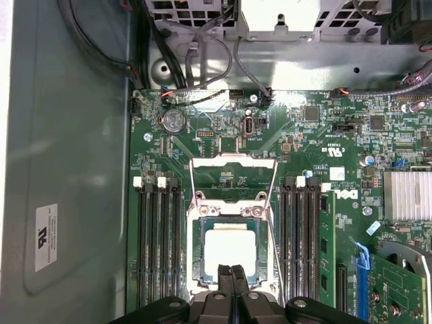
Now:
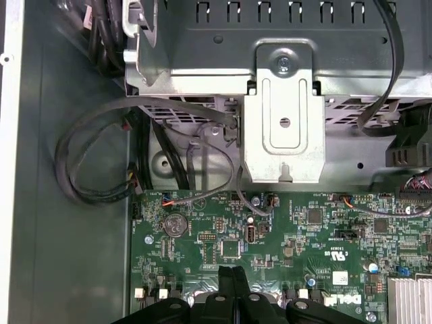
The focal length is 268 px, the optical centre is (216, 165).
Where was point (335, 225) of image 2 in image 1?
[331, 122]
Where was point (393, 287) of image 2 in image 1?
[389, 181]
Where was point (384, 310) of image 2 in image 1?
[380, 205]
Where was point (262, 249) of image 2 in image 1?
[260, 145]
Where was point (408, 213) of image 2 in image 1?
[404, 111]
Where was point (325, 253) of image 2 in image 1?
[322, 149]
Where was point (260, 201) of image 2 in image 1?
[258, 99]
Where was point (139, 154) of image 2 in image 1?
[138, 61]
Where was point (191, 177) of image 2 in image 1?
[190, 81]
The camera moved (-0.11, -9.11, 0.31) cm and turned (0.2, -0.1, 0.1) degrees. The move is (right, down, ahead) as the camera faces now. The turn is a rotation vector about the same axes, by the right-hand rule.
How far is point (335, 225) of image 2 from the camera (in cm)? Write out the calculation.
Same point in image 1: (331, 122)
Lens distortion: small
Corrected for the turn = (331, 122) rotated by (-0.2, 0.1, -0.1) degrees = (331, 123)
Shift in y = 123 - 225 = -102 px
Pixels from centre = 123 - 165 = -42 px
Depth = (focal length · move down - pixels from centre · move ahead) / shift = (268 · (-9.11) - (-42) · 0.31) / (-102) = (-2441.48 - (-13.02)) / (-102) = -2428.46 / (-102) = 23.8 cm
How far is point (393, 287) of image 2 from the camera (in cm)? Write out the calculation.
Same point in image 1: (389, 181)
Lens distortion: small
Corrected for the turn = (389, 181) rotated by (-0.2, 0.1, -0.1) degrees = (390, 182)
Shift in y = 182 - 287 = -105 px
Pixels from centre = 182 - 165 = 17 px
Depth = (focal length · move down - pixels from centre · move ahead) / shift = (268 · (-9.11) - 17 · 0.31) / (-105) = (-2441.48 - 5.27) / (-105) = -2446.75 / (-105) = 23.3 cm
